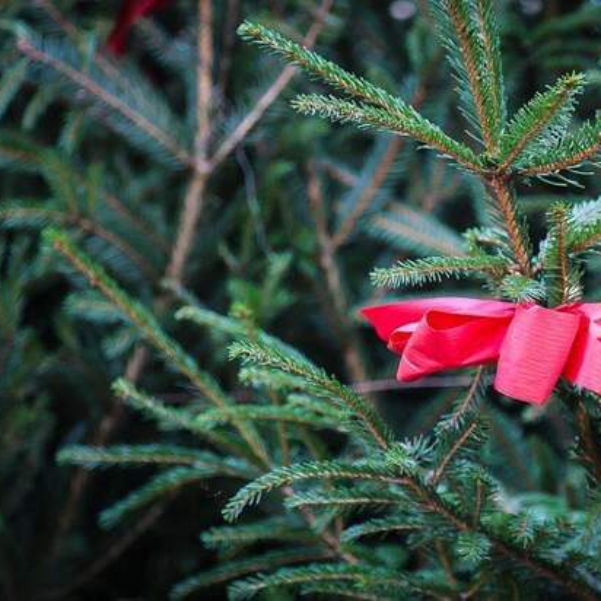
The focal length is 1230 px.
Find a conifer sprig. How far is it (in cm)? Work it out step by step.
Pixel: (155, 334)
Endpoints: (50, 229), (269, 463)
Span in pixels = sqrt((269 - 50)**2 + (463 - 229)**2) = 320 px
Real span ~ 20.8 cm
Distance from the camera = focal length * real span / span in pixels = 1230 * 20.8 / 320 = 80.0 cm
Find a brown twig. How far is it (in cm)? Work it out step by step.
Pixel: (334, 280)
Endpoints: (308, 167), (358, 380)
Span in pixels = sqrt((358 - 308)**2 + (380 - 167)**2) = 219 px
Real span ~ 19.9 cm
Distance from the camera = focal length * real span / span in pixels = 1230 * 19.9 / 219 = 111.8 cm
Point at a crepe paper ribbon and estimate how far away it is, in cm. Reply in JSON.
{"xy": [531, 342], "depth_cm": 62.7}
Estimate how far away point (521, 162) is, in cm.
65.1
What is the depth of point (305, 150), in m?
1.140
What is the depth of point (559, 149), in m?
0.642
